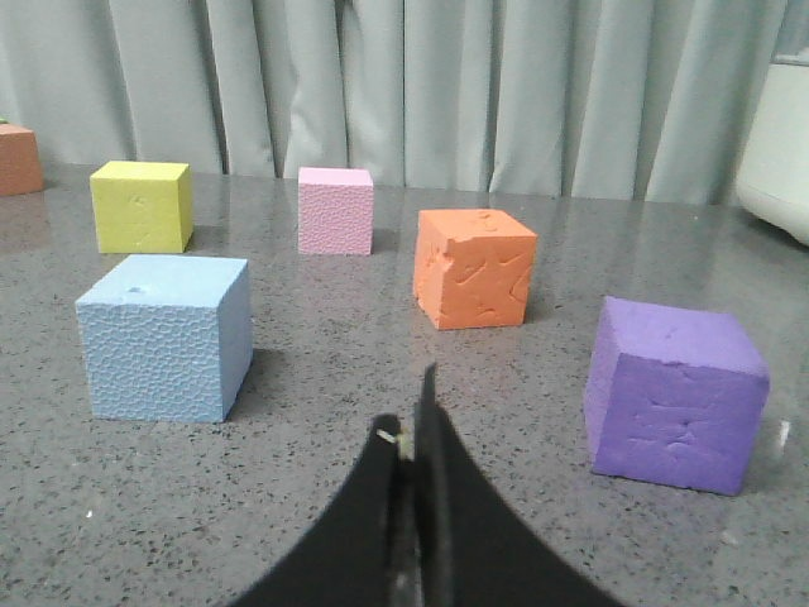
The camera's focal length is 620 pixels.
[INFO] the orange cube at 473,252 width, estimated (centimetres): 8
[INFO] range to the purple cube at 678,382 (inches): 10
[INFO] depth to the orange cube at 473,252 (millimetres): 377
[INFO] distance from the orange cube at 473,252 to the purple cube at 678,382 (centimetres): 16
